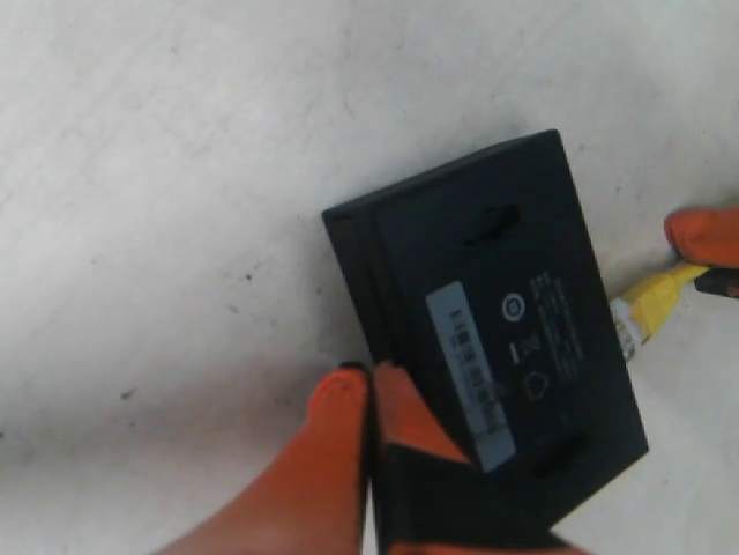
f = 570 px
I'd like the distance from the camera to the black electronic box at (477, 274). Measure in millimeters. 123 millimetres.
